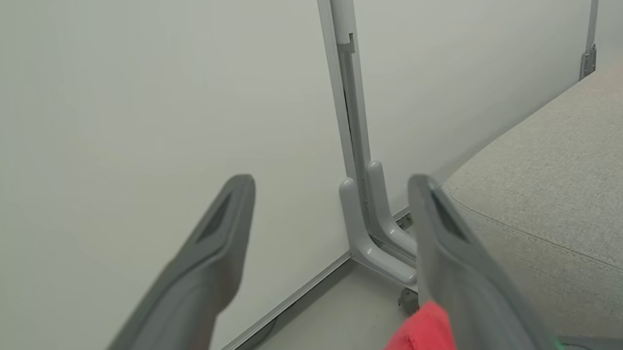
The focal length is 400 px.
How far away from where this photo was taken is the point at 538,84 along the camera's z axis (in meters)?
1.19

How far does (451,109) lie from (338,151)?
1.174 feet

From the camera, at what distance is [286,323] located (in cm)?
81.1

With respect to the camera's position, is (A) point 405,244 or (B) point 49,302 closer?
(B) point 49,302

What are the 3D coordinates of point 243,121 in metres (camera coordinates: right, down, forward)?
(-0.101, -0.080, 0.603)

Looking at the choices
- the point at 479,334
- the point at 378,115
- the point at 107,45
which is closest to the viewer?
the point at 479,334

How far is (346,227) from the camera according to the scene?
0.82 m

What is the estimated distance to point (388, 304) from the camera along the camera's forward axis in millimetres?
799

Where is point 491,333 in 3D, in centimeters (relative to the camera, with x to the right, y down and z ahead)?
(2.8, 2.4, 6.0)

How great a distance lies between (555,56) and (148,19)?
4.010 ft

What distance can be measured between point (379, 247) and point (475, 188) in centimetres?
39.5

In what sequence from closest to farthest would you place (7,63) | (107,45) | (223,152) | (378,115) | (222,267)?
1. (222,267)
2. (7,63)
3. (107,45)
4. (223,152)
5. (378,115)

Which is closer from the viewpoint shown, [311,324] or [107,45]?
[107,45]

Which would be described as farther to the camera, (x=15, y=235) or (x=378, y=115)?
(x=378, y=115)

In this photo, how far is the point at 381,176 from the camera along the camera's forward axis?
831mm

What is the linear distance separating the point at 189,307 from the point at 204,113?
0.52 m

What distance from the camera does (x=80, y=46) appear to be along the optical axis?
0.45 metres

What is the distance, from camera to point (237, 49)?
0.56 metres

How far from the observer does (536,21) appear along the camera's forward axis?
3.500 feet

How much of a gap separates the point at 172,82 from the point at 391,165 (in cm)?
48.9

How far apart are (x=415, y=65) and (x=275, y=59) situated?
0.34 meters

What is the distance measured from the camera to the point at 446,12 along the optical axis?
81.5 centimetres

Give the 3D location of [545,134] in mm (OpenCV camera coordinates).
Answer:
(328, -57, 534)
